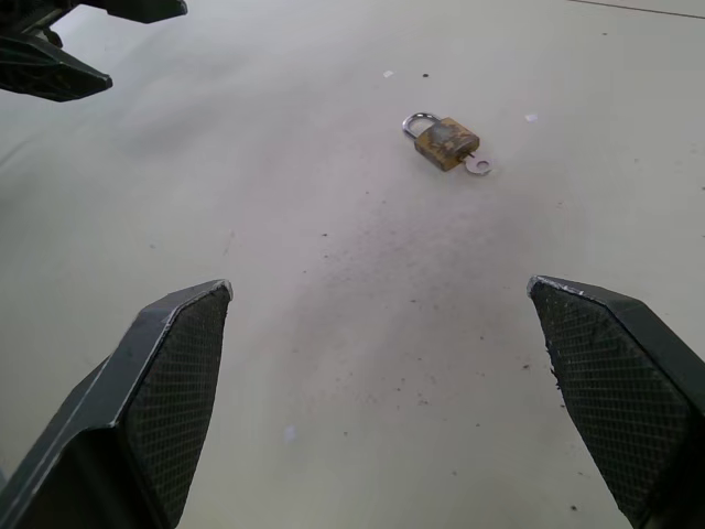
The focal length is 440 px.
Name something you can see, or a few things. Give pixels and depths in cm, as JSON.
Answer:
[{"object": "key", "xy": [476, 165], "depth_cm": 20.0}]

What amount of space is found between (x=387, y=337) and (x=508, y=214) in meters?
0.073

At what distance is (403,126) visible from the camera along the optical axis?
22.8 cm

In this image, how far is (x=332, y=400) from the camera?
162mm

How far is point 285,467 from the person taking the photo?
0.150 m

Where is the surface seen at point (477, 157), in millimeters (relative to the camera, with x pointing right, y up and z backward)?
(62, 51, -202)

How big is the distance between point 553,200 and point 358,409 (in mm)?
114

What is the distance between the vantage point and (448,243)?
0.184 meters

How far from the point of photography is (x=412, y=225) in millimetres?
195

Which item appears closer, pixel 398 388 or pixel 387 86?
pixel 398 388

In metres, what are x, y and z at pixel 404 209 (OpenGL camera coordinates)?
(0.027, 0.025, -0.201)

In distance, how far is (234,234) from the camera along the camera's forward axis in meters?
0.225

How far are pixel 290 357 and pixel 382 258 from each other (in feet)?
0.189

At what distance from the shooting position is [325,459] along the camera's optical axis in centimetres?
14.9

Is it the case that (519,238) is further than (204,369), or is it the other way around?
(519,238)

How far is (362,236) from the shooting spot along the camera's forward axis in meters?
0.200

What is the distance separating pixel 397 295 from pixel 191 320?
0.112 meters
